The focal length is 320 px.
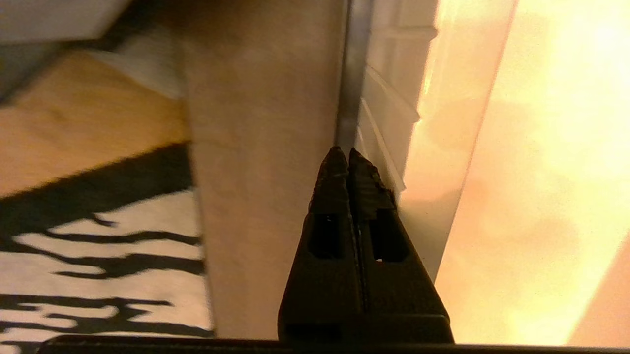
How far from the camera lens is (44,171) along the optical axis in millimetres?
541

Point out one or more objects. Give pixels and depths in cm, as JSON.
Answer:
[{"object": "striped rug", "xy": [98, 255], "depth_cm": 62.0}]

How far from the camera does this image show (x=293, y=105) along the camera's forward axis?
0.50 meters

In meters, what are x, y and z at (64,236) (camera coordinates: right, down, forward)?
(-0.479, 0.110, 0.600)

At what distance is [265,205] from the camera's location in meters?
0.57

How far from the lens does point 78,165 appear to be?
538mm

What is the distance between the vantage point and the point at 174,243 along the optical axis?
613 millimetres

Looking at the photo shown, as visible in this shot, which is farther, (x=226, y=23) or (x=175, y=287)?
(x=175, y=287)

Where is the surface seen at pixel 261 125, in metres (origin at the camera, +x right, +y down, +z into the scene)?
(-0.090, -0.086, 0.513)

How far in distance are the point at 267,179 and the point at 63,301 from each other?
0.53 meters

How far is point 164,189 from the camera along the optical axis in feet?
1.84

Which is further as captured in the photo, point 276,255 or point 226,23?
point 276,255

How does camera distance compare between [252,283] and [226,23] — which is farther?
[252,283]

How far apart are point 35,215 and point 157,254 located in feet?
0.73

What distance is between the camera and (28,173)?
1.780 ft

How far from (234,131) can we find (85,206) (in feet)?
1.04

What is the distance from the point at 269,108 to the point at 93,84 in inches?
10.56

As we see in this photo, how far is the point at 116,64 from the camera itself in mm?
469
